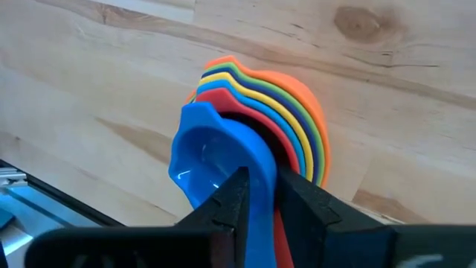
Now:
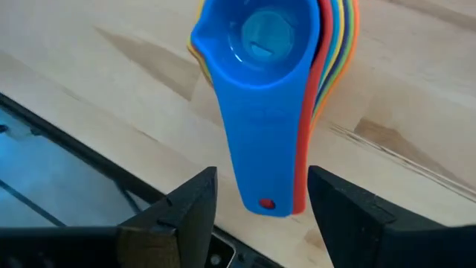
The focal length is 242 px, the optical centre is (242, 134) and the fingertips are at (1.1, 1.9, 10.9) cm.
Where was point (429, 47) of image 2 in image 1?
[413, 122]
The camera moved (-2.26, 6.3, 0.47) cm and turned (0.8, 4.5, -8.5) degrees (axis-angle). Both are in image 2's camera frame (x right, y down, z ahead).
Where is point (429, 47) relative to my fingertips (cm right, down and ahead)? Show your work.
In image 1: (413, 122)
Lens distortion: small
Without the rotation = (413, 122) rotated by (-0.8, -4.5, 8.5) degrees = (386, 149)
Disparity in y = 149 − 47 = 102 px
Pixels from centre = 149 − 134 = 15 px
Depth = (focal length × move down − pixels from centre × move ahead) ÷ disparity = (242 × 6.3 − 15 × 0.47) ÷ 102 = (1524.6 − 7.05) ÷ 102 = 1517.55 ÷ 102 = 14.9 cm
Right of the camera ≈ 11.7 cm
Down from the camera ≈ -5.4 cm
From the fingertips = (right, down, depth) − fingertips = (11.7, -5.4, 14.9) − (1.1, 1.9, 10.9) = (10.6, -7.3, 4.0) cm
Between the fingers? no
